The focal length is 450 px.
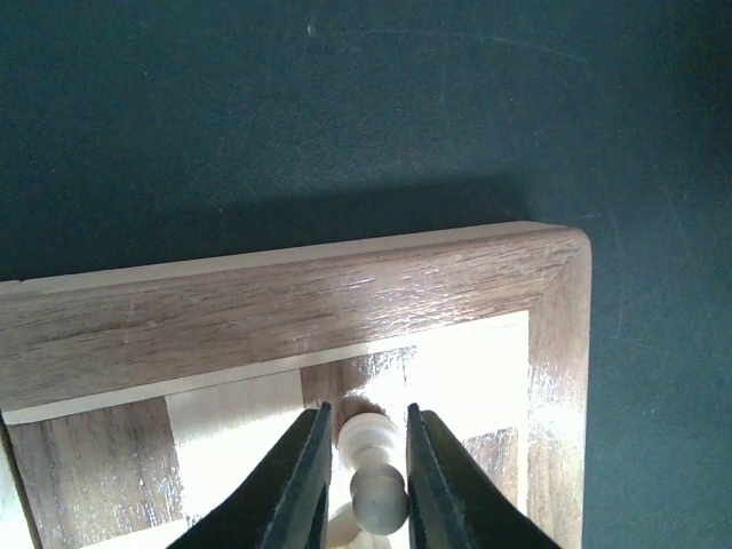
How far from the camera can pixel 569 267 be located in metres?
0.122

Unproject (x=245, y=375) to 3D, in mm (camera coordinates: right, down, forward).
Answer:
(-27, 22, 100)

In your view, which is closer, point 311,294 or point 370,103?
point 311,294

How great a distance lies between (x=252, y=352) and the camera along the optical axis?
9.9cm

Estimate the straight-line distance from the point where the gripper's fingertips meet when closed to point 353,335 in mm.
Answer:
22

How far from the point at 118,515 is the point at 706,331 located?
212mm

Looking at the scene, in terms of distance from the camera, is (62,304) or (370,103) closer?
(62,304)

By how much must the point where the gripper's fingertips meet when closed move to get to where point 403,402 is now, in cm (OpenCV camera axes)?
(0.8, -0.2, 1.8)

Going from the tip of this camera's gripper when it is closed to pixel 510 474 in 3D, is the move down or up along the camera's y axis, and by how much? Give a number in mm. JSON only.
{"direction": "down", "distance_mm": 24}

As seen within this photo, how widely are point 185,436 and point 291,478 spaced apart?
47 mm

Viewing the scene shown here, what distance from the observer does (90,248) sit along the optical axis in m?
0.107

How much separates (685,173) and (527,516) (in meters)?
0.131

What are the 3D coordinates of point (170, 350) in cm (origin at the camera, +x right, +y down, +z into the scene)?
(-4.1, 1.5, 9.4)

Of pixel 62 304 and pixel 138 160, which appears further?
pixel 138 160

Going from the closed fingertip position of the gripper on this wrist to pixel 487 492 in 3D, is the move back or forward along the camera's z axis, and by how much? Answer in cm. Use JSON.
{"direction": "back", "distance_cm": 3.7}

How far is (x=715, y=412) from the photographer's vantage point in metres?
0.193

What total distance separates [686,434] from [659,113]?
0.438 feet

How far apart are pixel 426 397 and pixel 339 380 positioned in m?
0.024

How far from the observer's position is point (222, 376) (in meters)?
0.098

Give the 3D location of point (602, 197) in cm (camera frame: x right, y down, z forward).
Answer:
(7.9, -2.7, 15.1)

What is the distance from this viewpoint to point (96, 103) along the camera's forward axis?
10.2 centimetres

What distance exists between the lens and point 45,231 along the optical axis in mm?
103

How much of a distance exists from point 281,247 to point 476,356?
5.9 centimetres

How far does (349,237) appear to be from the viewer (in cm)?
12.7

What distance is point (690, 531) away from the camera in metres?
0.204
